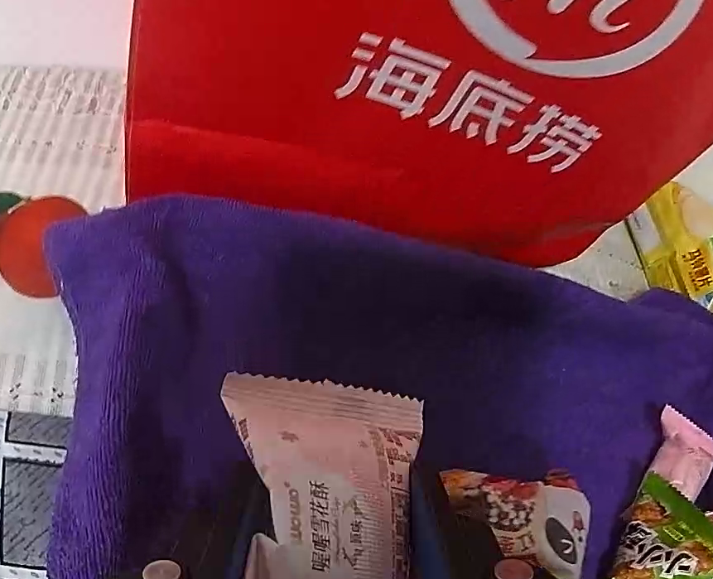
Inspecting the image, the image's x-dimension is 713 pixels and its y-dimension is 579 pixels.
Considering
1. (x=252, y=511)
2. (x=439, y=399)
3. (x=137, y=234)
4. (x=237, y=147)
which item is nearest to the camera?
(x=252, y=511)

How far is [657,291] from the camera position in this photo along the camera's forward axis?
0.288 metres

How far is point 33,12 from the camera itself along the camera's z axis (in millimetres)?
196

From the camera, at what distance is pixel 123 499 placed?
11.2cm

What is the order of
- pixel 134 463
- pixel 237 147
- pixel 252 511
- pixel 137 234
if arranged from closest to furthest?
pixel 252 511 → pixel 134 463 → pixel 137 234 → pixel 237 147

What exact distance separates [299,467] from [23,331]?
12.2 cm

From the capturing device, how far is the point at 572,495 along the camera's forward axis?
0.133m

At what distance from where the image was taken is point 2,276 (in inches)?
6.24

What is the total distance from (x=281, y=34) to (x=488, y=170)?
93 millimetres

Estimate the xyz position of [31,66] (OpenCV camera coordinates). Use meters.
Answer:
(-0.174, -0.128, 0.217)

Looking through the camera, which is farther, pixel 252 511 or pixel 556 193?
pixel 556 193

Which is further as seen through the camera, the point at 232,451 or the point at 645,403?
the point at 645,403

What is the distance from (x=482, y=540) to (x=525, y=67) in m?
0.136

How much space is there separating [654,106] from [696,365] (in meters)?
0.172

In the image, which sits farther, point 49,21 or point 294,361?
point 49,21

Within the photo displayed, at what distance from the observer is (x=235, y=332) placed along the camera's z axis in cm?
16.5

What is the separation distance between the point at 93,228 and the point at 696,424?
12.25 inches

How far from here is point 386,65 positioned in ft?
0.480

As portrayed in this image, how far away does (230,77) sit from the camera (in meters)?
0.146

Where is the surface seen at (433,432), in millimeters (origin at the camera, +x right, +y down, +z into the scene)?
(30, 54, 187)

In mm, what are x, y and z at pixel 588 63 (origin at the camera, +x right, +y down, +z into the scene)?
(75, -75, 141)

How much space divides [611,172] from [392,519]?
166 millimetres

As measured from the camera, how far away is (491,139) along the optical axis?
0.570ft
